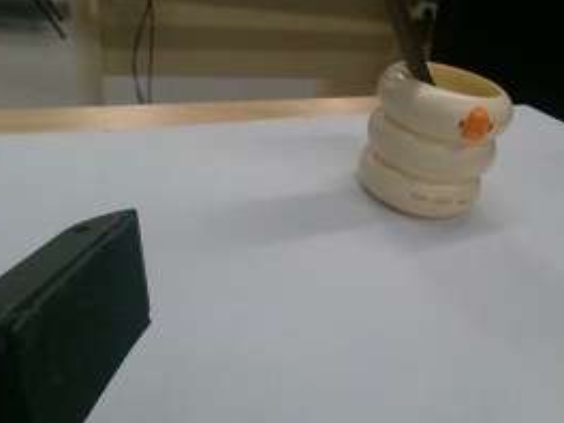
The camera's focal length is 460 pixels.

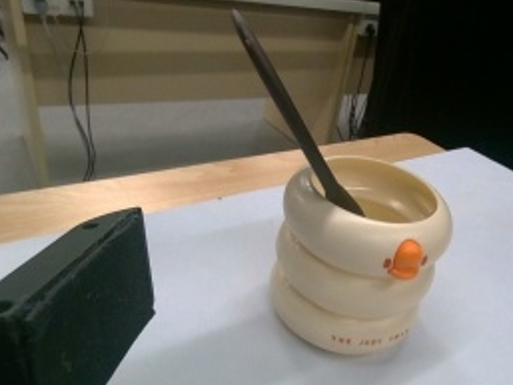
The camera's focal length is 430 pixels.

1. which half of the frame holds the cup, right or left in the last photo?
right
